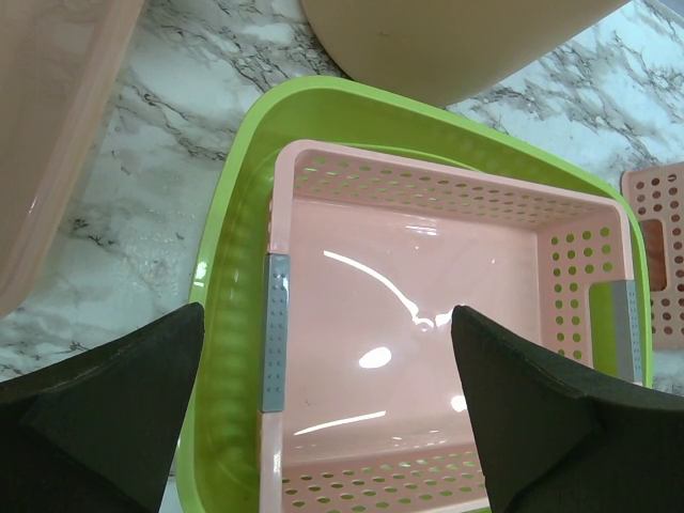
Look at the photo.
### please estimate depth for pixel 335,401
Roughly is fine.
about 31 cm

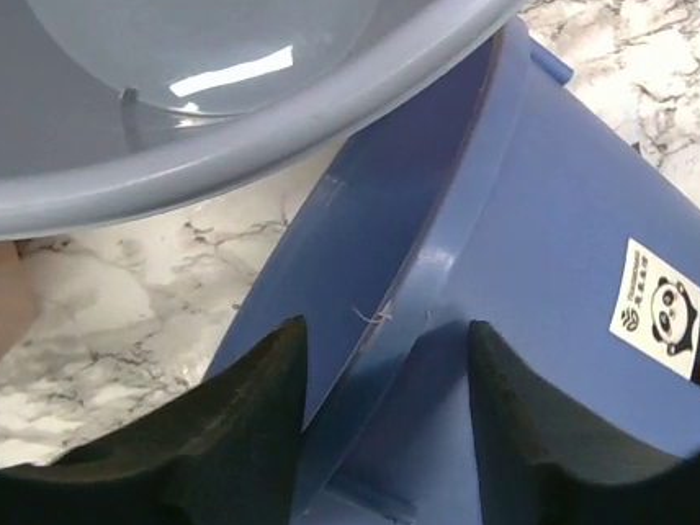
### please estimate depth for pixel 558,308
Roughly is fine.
about 16 cm

